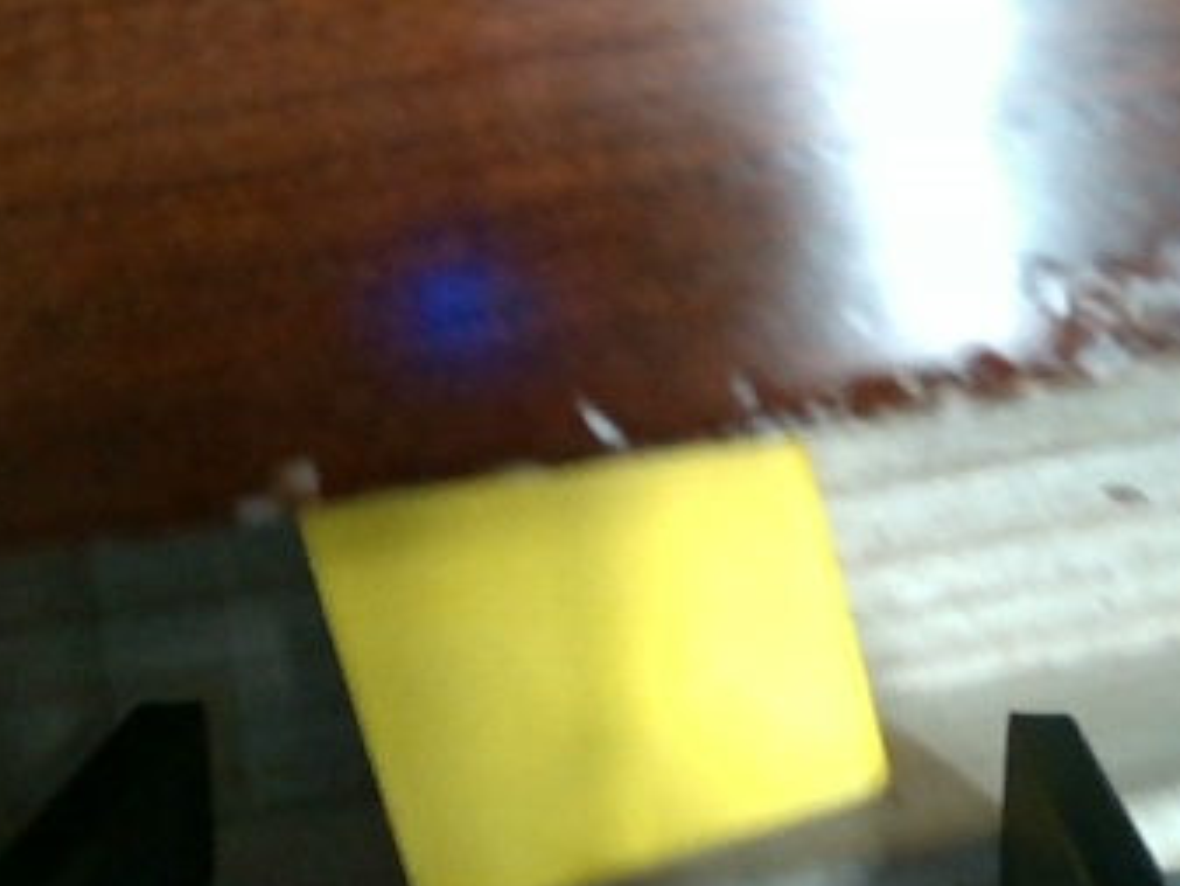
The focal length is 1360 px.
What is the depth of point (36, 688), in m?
0.189
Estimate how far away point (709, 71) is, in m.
0.095
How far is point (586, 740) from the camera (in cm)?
14.5
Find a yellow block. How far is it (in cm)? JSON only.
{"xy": [604, 660], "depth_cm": 14.5}
